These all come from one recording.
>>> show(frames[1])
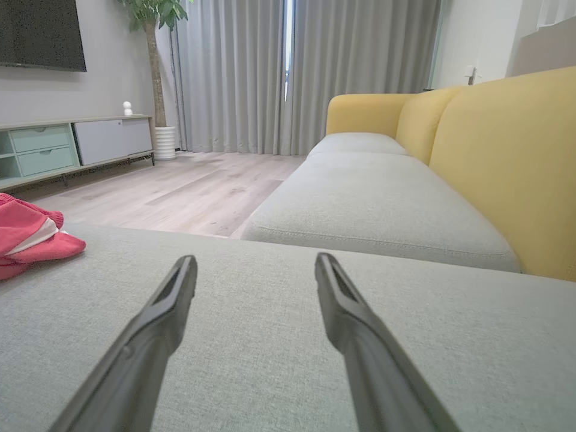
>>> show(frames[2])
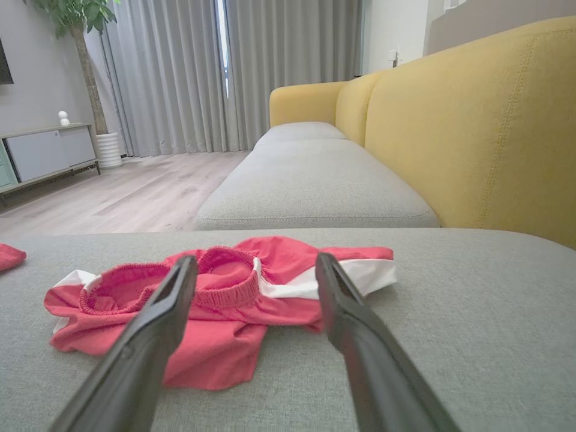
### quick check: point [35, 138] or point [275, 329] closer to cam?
That would be point [275, 329].

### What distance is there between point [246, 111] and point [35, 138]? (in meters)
My estimate is 2.20 m.

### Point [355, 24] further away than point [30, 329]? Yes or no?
Yes.

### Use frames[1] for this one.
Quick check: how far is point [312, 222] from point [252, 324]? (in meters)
My estimate is 0.39 m.

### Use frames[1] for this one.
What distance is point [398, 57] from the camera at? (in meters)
Point [398, 57] sits about 3.29 m away.

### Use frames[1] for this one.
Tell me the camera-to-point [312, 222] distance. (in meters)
Roughly 0.65 m from the viewpoint.

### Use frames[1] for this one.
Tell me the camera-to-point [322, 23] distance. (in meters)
3.32 m from the camera.

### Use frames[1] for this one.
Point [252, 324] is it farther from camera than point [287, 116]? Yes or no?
No.

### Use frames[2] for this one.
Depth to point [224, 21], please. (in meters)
Depth: 3.32 m.

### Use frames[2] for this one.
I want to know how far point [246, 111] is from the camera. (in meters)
Looks like 3.62 m.

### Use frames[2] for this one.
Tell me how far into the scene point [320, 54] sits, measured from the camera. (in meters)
It's about 3.41 m away.

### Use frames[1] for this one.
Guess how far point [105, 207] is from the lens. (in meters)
Close to 1.74 m.

